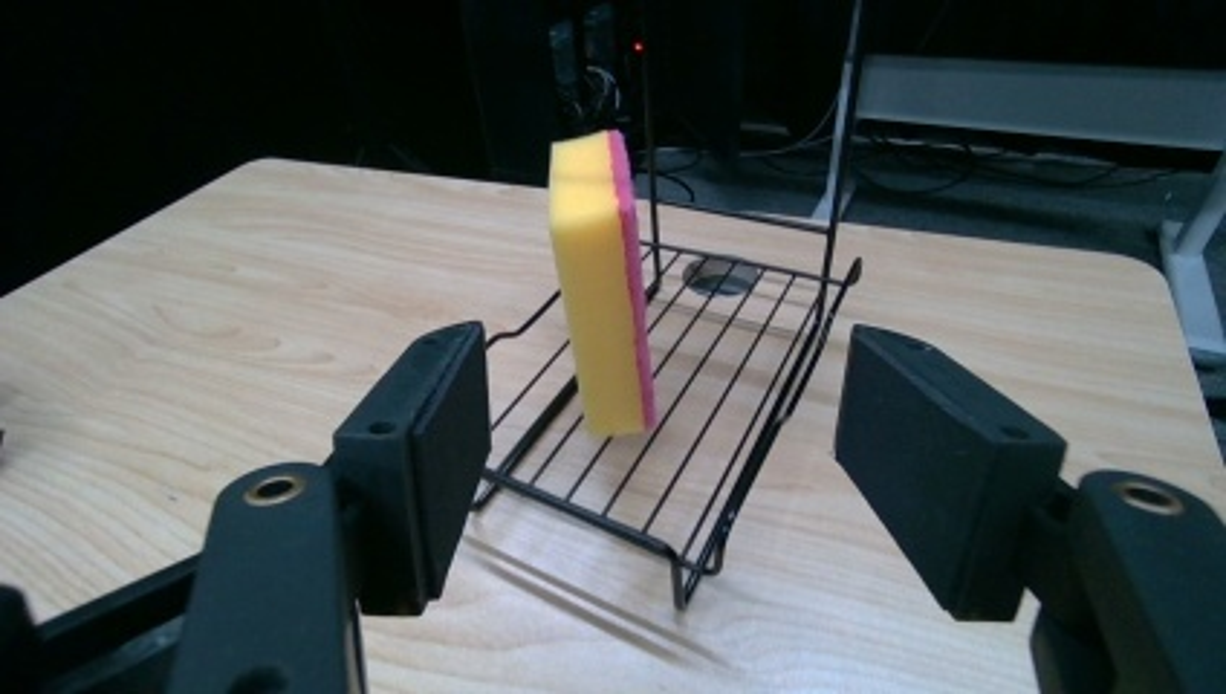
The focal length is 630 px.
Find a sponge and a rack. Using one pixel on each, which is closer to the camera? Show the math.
Sponge: at (594, 221), depth ≈ 20.9 cm
Rack: at (657, 484), depth ≈ 29.9 cm
Comparison: 20.9 < 29.9
Closer to the camera: sponge
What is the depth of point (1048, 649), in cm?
6.4
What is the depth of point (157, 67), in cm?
98.4
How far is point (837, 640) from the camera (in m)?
0.235
